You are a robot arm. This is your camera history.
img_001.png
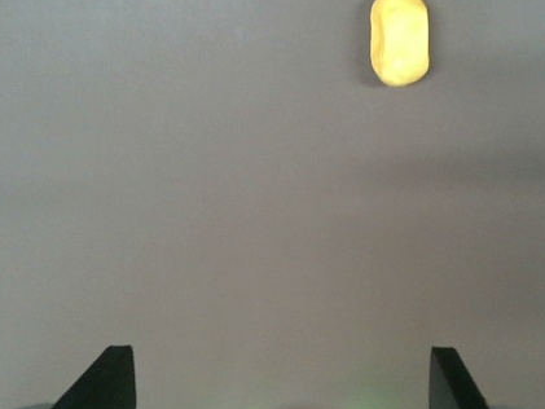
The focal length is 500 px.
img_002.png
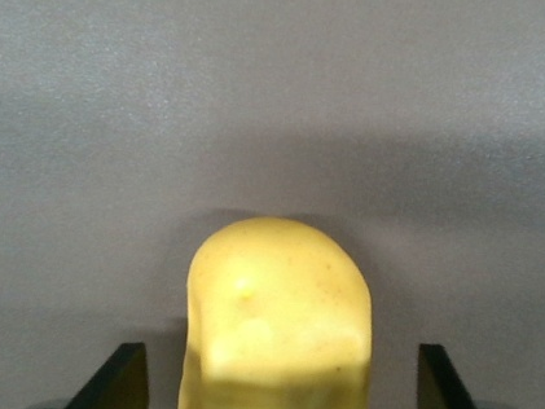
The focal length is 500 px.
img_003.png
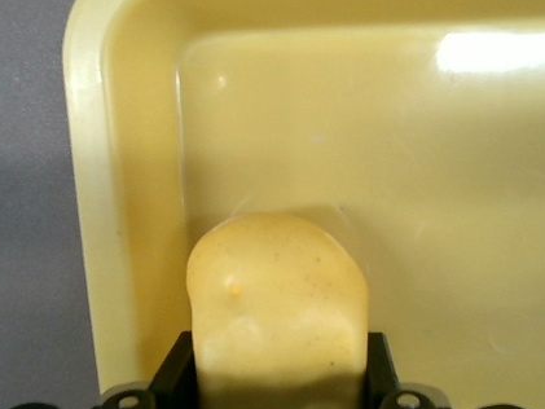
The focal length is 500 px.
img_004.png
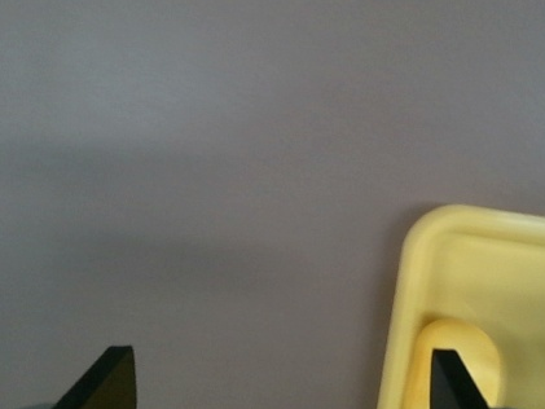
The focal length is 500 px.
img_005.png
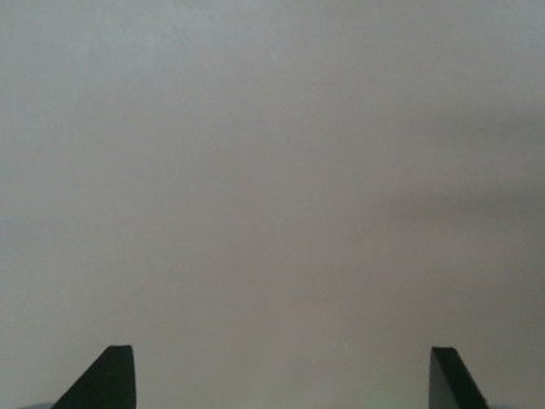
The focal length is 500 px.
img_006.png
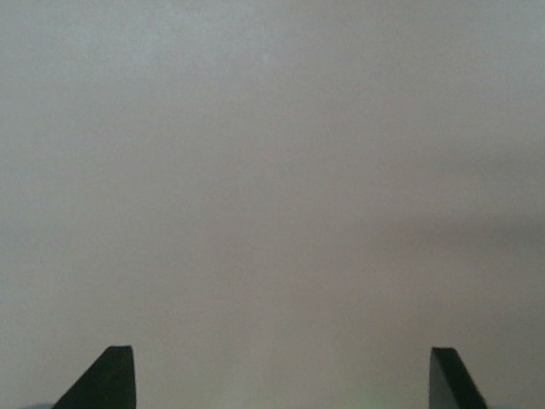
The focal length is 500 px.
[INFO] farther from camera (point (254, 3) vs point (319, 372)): Point (319, 372)
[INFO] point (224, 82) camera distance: 24 in
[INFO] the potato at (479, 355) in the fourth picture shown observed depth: 12 in
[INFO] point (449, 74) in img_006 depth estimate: 23 in
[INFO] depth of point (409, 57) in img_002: 6 in
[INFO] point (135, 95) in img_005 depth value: 24 in
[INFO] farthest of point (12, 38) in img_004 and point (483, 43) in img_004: Point (12, 38) in img_004
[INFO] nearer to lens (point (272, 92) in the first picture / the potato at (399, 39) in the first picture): The potato at (399, 39) in the first picture
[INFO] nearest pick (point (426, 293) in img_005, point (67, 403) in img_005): Point (67, 403) in img_005
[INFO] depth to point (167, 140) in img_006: 25 in
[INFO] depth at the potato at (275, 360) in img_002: 5 in
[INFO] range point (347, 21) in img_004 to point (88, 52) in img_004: 7 in
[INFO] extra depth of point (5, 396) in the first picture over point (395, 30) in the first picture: 11 in
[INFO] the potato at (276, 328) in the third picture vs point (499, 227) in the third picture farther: Point (499, 227) in the third picture
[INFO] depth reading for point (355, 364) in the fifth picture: 26 in
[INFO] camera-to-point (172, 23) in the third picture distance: 7 in
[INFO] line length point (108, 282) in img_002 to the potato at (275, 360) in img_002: 3 in
